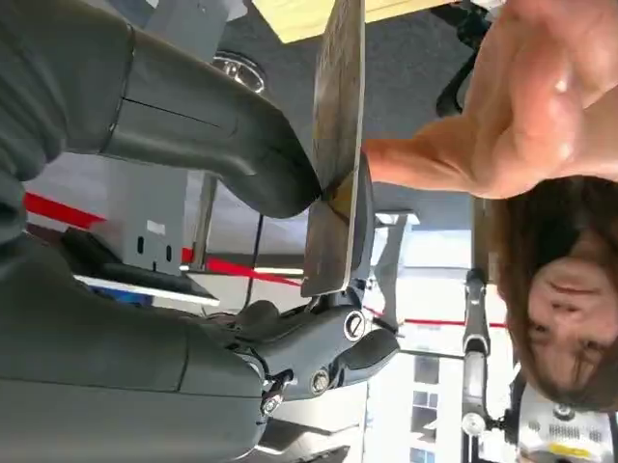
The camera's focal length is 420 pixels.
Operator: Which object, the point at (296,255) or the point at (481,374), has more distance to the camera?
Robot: point at (296,255)
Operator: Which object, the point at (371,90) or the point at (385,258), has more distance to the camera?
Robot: point at (385,258)
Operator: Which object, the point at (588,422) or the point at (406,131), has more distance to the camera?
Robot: point at (406,131)
